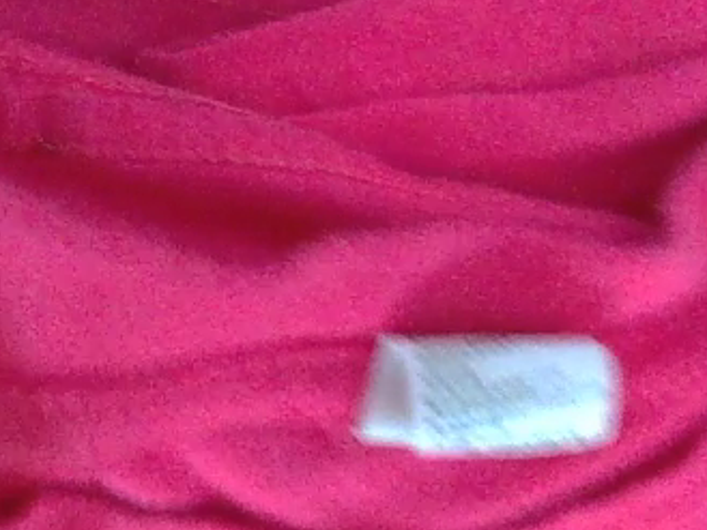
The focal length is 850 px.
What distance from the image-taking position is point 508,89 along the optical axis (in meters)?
0.12

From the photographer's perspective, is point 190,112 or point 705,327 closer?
point 190,112

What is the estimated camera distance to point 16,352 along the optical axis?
0.10 meters

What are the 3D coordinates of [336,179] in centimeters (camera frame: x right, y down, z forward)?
(-0.2, -1.0, 10.6)

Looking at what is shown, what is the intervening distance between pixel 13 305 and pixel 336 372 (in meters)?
0.04

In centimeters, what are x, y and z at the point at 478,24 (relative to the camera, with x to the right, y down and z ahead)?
(1.6, -3.1, 11.5)

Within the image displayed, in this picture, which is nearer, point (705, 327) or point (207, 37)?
point (207, 37)

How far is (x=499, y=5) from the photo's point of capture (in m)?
0.12

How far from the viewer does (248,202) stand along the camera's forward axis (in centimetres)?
10.4

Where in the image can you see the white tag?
(491, 395)

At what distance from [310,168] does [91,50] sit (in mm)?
30

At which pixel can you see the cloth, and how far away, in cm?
(323, 211), 10.6 cm

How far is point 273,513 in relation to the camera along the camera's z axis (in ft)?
0.38

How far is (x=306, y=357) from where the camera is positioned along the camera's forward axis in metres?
0.11

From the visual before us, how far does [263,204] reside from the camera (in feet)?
0.34

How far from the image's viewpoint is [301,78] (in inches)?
4.25

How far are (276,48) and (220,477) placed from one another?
5.6 cm
